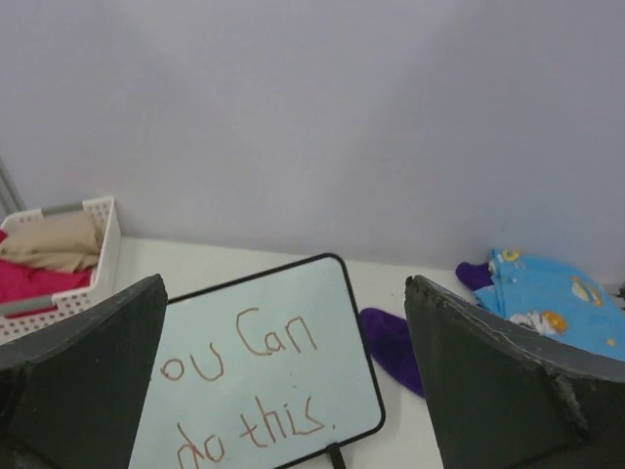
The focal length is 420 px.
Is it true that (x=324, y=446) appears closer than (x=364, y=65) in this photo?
Yes

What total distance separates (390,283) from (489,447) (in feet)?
2.11

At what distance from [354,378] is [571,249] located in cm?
46.1

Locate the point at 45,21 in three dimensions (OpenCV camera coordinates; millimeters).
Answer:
(-424, -339, 641)

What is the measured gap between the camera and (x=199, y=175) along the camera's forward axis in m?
0.75

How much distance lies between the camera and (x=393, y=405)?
21.08 inches

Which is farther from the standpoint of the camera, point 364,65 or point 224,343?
point 364,65

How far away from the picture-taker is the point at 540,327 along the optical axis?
22.89 inches

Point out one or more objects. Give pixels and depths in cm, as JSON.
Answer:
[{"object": "whiteboard", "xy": [267, 362], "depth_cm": 44.7}]

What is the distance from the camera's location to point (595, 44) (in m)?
0.54

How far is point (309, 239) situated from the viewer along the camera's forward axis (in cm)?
78.8

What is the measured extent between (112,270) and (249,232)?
0.26m

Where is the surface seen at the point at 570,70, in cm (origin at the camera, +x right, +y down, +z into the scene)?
(33.1, -21.0, 55.9)

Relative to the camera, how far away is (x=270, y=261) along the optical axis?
78.4 cm

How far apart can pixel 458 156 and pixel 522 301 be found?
0.23m

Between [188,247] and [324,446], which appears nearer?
[324,446]

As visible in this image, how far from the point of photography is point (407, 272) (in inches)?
29.29

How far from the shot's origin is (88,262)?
2.273 ft
